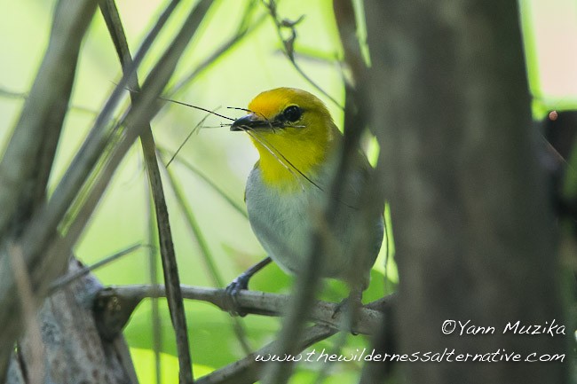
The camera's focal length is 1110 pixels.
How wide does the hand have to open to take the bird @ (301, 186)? approx. 4.0 cm
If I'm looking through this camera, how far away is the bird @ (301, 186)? approx. 34.4 cm
